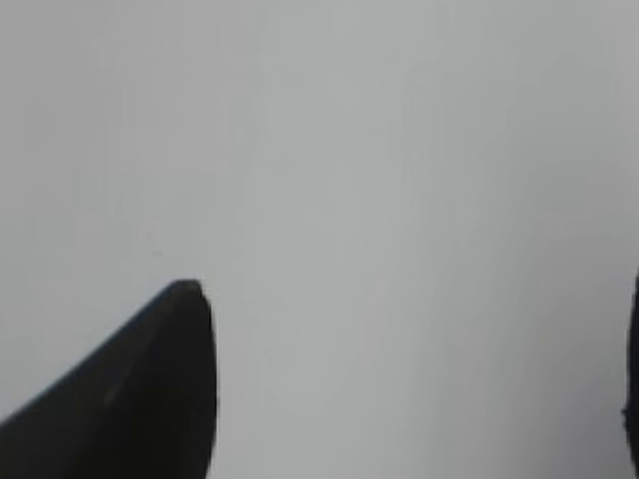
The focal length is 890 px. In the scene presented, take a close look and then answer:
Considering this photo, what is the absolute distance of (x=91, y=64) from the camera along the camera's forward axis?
493mm

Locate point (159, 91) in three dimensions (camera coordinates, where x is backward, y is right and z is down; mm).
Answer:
(-479, -84, -78)

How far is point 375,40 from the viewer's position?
0.47 metres

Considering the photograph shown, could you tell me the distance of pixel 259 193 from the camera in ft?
1.45

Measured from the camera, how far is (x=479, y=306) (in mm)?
401

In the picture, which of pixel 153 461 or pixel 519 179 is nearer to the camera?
pixel 153 461

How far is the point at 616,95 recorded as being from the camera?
437 mm

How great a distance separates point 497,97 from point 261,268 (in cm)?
14.7

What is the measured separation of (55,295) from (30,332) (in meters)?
0.02

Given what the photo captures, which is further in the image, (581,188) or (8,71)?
(8,71)

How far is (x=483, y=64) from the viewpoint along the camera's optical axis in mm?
457

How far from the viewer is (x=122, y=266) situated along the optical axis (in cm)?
43.6

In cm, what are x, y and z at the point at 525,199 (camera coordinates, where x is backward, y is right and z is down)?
(-42.0, 9.8, -1.9)

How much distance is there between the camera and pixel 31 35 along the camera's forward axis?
1.664 feet

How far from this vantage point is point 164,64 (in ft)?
1.59

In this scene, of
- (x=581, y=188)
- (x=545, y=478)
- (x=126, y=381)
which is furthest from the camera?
(x=581, y=188)

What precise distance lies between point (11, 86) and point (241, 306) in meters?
0.18

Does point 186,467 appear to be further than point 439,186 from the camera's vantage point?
No

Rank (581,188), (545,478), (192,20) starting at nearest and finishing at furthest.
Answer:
(545,478) → (581,188) → (192,20)

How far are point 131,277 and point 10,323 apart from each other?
0.06 metres

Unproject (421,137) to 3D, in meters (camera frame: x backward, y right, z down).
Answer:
(-0.444, 0.051, -0.051)

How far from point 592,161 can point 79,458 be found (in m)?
0.38

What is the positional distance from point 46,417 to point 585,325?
1.091ft
